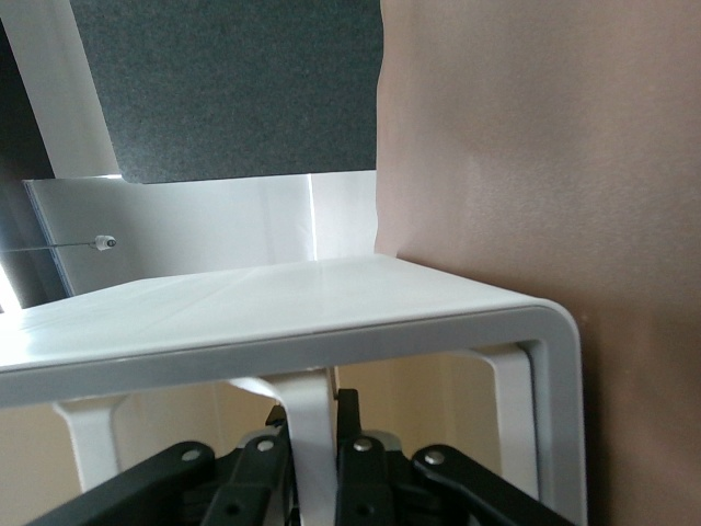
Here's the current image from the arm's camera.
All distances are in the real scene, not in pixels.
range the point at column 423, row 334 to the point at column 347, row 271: 171 millimetres.
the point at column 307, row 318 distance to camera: 144 millimetres.
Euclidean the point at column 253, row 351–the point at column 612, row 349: 111 millimetres.
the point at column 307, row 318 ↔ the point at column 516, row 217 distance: 107 millimetres.
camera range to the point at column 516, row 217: 189 millimetres.
